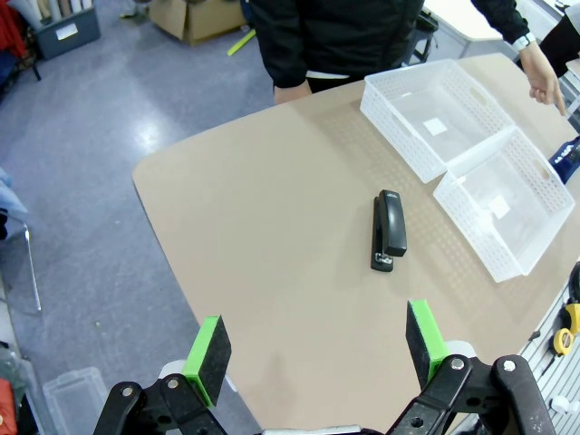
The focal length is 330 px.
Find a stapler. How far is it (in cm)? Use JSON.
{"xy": [389, 231], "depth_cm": 42.6}
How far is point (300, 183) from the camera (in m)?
0.505
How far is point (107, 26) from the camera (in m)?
2.067
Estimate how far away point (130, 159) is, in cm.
152.8
